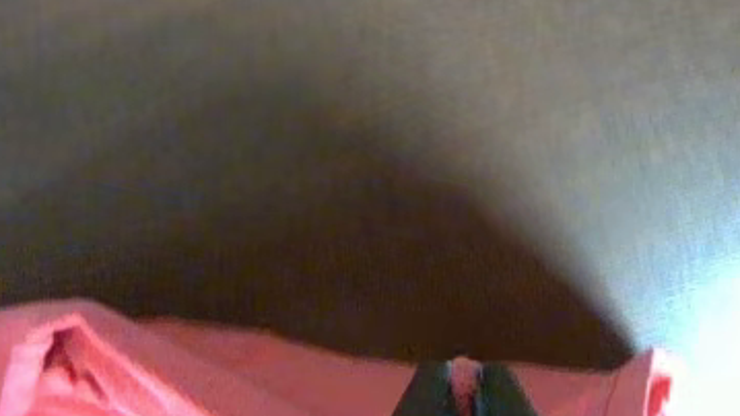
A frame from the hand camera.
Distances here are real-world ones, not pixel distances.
The distance separating point (664, 291) and point (452, 252) is roughly 4.0in.
The camera is separated from point (318, 225) by 12.7in.
The picture puts point (664, 291) at a depth of 12.0in.
The depth of point (13, 184) is 13.4in.
Looking through the camera, point (215, 340) is about 12.8in away.
Point (452, 252) is at a depth of 12.5in.
